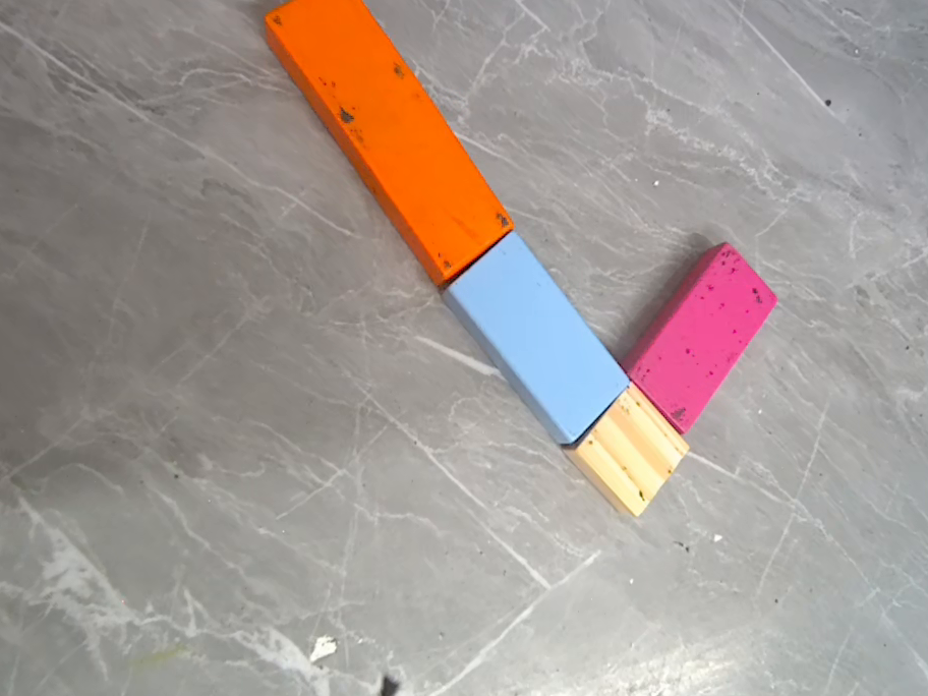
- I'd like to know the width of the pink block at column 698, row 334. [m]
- ~0.032 m
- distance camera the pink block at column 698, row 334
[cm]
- ~23.3 cm
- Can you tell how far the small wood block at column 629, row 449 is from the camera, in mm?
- ~221 mm
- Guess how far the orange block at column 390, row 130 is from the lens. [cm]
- ~20.7 cm
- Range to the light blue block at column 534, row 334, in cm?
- ~21.4 cm
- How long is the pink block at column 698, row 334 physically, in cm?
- ~5.9 cm
